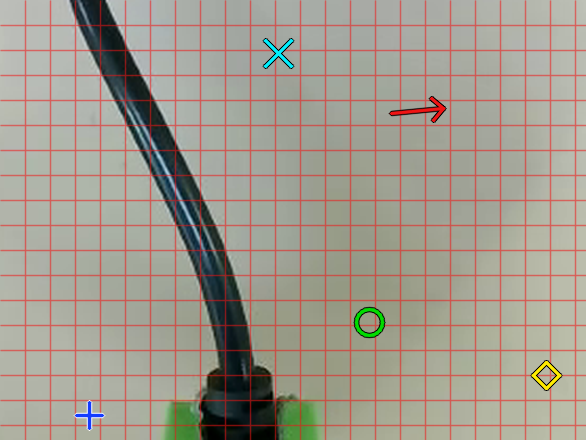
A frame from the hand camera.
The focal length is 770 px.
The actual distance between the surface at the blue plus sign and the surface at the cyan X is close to 5.6 inches.
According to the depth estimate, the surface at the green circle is 9.8 inches from the camera.
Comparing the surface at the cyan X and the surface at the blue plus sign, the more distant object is the surface at the blue plus sign.
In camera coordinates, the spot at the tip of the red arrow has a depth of 9.0 inches.
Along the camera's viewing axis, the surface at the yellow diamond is 9.9 inches out.
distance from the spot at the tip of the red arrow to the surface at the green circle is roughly 2.9 inches
